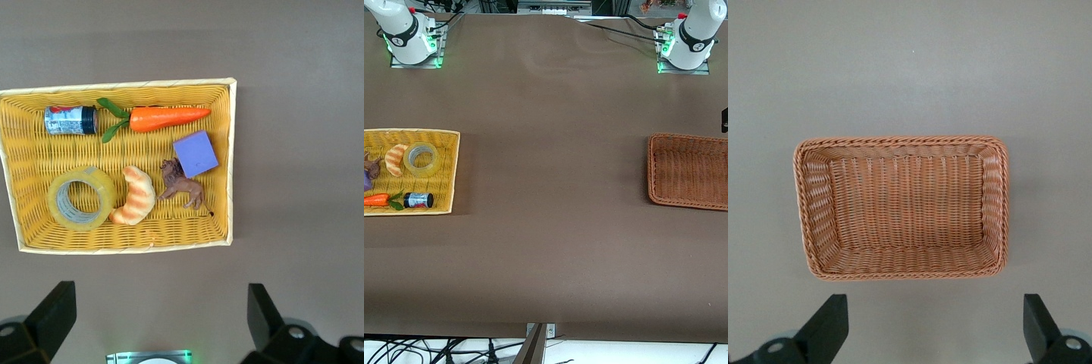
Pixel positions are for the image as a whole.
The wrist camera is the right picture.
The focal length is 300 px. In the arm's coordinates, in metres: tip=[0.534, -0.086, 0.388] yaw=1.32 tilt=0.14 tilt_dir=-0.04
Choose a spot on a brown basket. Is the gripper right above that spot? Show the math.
Brown basket: at (899, 144)
Spot straight below the gripper: (942, 174)
Offset right in the picture ≈ -0.066 m
Offset up in the picture ≈ 0.060 m
Picture right, in the arm's axes = (cos(yaw), sin(yaw)) = (cos(1.32), sin(1.32)) = (0.248, 0.969)
Picture up, in the arm's axes = (-sin(yaw), cos(yaw)) = (-0.969, 0.248)
Move = offset right · picture right + offset up · picture up = -0.066 · (0.248, 0.969) + 0.060 · (-0.969, 0.248) = (-0.075, -0.049) m
New position = tip + move = (0.534, -0.086) + (-0.075, -0.049) = (0.459, -0.135) m
Distance to move = √((-0.075)² + (-0.049)²) = 0.090 m
Lined up (within 0.02 m)? 0.090 ≥ 0.02, so no
